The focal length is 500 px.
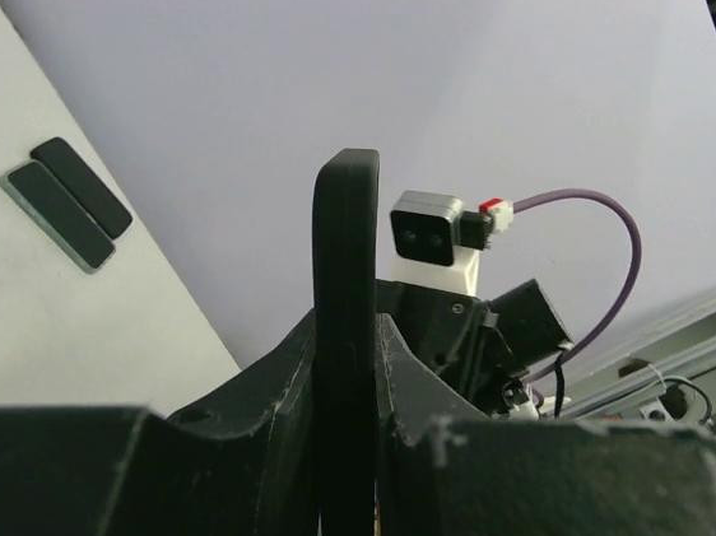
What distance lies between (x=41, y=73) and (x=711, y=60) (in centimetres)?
103.2

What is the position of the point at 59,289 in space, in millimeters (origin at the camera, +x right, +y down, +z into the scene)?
(-344, 25, 580)

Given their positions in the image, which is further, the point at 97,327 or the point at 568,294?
the point at 568,294

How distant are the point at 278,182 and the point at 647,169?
612 mm

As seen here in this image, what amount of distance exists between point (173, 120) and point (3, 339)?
44.0 centimetres

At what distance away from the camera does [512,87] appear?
2.575 feet

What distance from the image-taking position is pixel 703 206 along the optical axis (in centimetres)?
82.8

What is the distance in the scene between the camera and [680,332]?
1.006 m

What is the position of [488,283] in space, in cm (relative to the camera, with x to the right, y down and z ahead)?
(22.8, 2.7, 87.0)

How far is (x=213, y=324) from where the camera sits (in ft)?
2.904

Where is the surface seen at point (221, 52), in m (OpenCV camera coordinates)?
(-0.212, -0.334, 0.774)

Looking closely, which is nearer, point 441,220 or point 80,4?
point 441,220

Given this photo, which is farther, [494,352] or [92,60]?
[92,60]

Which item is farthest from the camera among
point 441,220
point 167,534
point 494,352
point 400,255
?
point 494,352

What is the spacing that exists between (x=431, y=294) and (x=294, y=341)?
7.60 inches

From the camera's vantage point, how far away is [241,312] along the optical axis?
88.0 centimetres

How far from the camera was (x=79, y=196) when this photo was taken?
0.669 meters

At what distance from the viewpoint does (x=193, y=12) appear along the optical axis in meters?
0.760

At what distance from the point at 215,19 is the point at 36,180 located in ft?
1.168

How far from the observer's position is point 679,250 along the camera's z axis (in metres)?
0.848

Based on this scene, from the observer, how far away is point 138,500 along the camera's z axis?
37 millimetres

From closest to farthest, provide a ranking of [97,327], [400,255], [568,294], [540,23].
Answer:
[400,255], [97,327], [540,23], [568,294]

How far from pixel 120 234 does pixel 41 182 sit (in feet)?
0.404
